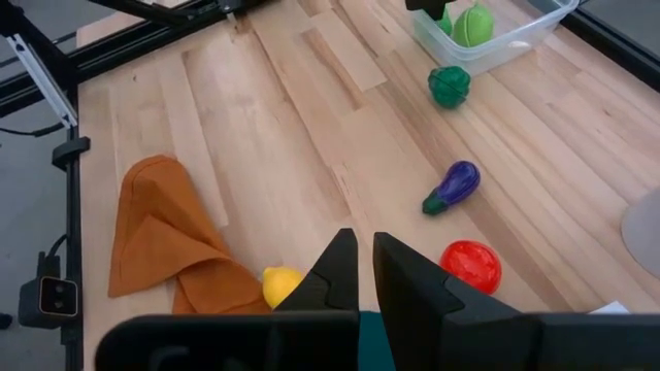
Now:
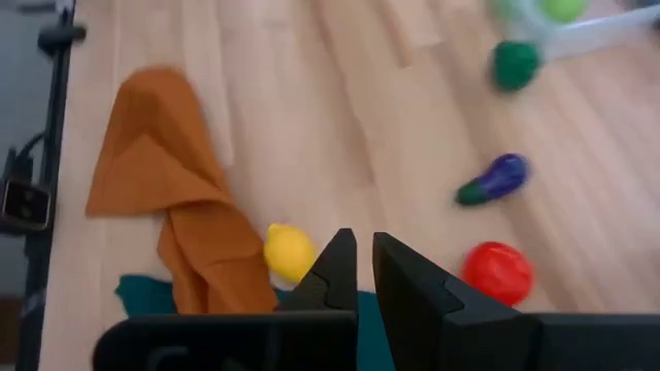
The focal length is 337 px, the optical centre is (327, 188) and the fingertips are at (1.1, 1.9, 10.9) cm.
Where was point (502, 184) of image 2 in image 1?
[459, 189]
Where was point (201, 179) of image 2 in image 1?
[201, 243]
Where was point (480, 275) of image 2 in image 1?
[453, 273]
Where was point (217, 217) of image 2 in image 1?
[219, 273]
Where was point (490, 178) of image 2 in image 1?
[448, 186]
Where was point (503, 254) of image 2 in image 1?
[471, 249]
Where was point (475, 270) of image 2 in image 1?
[450, 268]
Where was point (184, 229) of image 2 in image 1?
[193, 289]
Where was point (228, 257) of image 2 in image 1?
[234, 305]
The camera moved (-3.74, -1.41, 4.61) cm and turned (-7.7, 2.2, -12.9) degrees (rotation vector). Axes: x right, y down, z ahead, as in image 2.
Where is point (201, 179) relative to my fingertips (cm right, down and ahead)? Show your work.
In image 1: (201, 243)
Lens distortion: small
Corrected for the turn = (201, 243) rotated by (7.7, -2.2, 12.9) degrees = (183, 167)
Shift in x = 183 - 201 = -18 px
Pixels from centre = 183 - 327 = -144 px
Depth = (focal length * move right - pixels from centre * move ahead) / shift = (337 * (-3.74) - (-144) * 4.61) / (-18) = (-1260.38 - (-663.84)) / (-18) = -596.54 / (-18) = 33.1 cm
Right of the camera = (x - centre x) * depth / focal length = (201 - 327) * 33.1 / 337 = -12.4 cm
Down from the camera = (y - centre y) * depth / focal length = (179 - 188) * 33.1 / 337 = -0.9 cm
From the fingertips = (right, down, depth) - fingertips = (-12.4, -0.9, 33.1) - (1.1, 1.9, 10.9) = (-13.5, -2.8, 22.2) cm
Between the fingers? no
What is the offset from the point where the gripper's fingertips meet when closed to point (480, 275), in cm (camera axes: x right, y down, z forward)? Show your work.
In image 1: (453, 273)
Lens distortion: small
Corrected for the turn = (453, 273) rotated by (7.7, -2.2, 12.9) degrees = (419, 249)
Shift in x = 419 - 480 = -61 px
Pixels from centre = 419 - 327 = 92 px
Depth = (focal length * move right - pixels from centre * move ahead) / shift = (337 * (-3.74) - 92 * 4.61) / (-61) = (-1260.38 - 424.12) / (-61) = -1684.5 / (-61) = 27.6 cm
Right of the camera ~ 12.6 cm
Down from the camera ~ 7.2 cm
From the fingertips = (right, down, depth) - fingertips = (12.6, 7.2, 27.6) - (1.1, 1.9, 10.9) = (11.5, 5.3, 16.7) cm
Between the fingers? no
